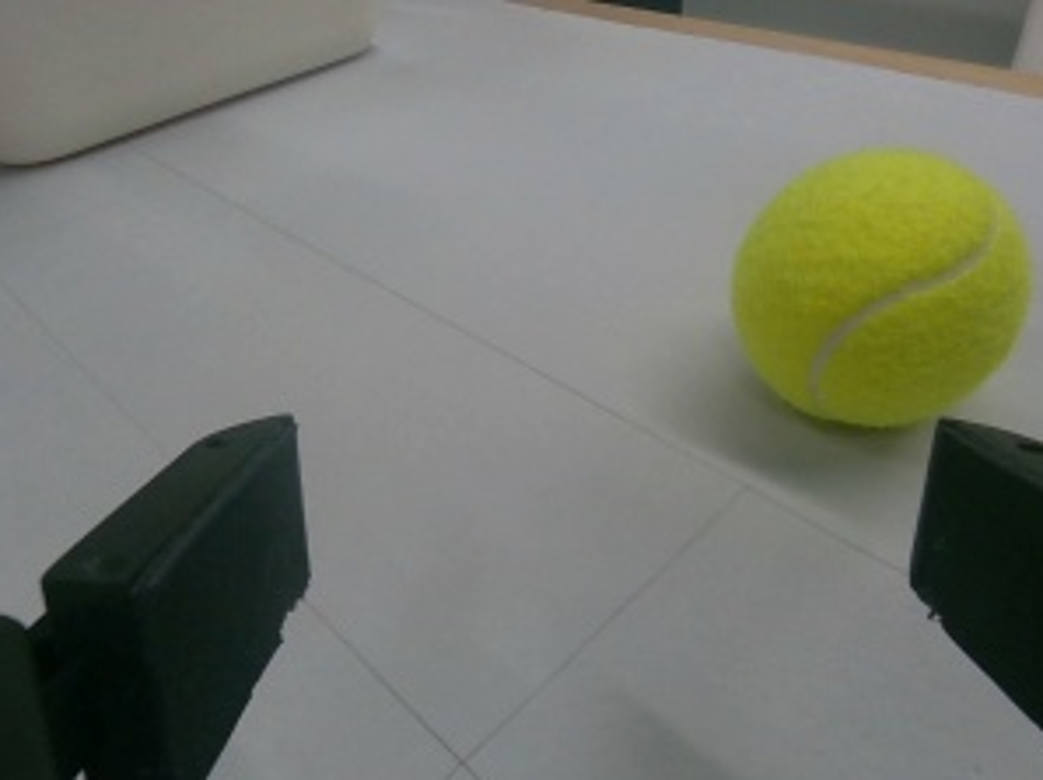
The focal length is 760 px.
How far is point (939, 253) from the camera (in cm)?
15.6
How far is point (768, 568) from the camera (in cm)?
16.8
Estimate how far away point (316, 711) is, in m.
0.150
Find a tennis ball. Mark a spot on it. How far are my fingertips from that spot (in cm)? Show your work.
Where the fingertips would meet: pixel (598, 463), depth ≈ 11.2 cm
Tennis ball: pixel (880, 264), depth ≈ 15.8 cm
Ahead = object depth - fingertip depth = 15.8 - 11.2 = 4.6 cm
Right of the fingertips ≈ 6.3 cm
Down from the fingertips ≈ -3.9 cm
Distance = √(ahead² + right² + down²) = √(4.6² + 6.3² + (-3.9)²) = 8.7 cm
